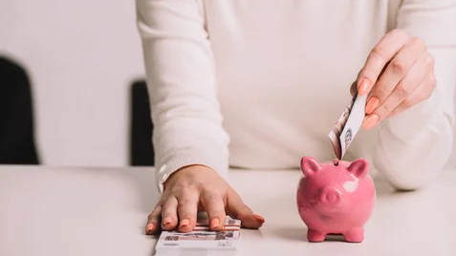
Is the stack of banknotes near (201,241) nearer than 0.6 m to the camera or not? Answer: No
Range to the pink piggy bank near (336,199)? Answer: 96.2 cm
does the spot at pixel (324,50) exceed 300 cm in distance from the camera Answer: No
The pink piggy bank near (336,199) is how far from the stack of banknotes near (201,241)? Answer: 11.7 cm
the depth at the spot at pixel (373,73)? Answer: 101.1 cm
